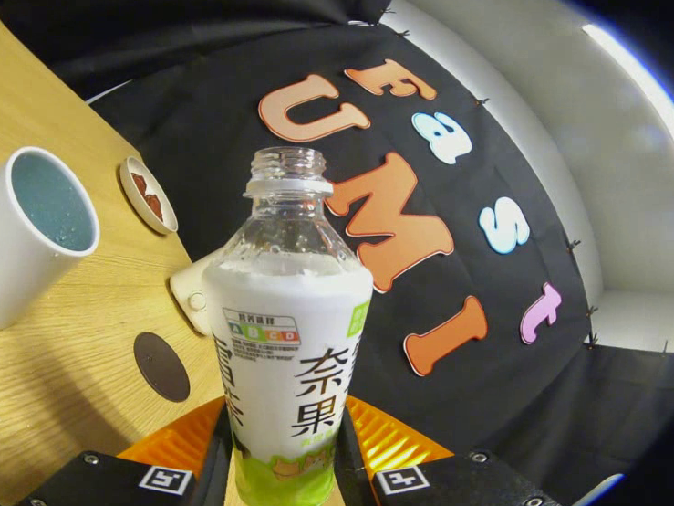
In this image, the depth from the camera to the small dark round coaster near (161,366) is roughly 10.3 inches.
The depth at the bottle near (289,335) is 3.1 inches.
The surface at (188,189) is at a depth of 27.9 inches.
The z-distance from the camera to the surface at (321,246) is 3.5 inches.
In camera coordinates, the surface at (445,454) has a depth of 3.1 inches.
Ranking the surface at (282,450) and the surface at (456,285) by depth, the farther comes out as the surface at (456,285).
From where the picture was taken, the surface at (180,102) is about 29.5 inches away.
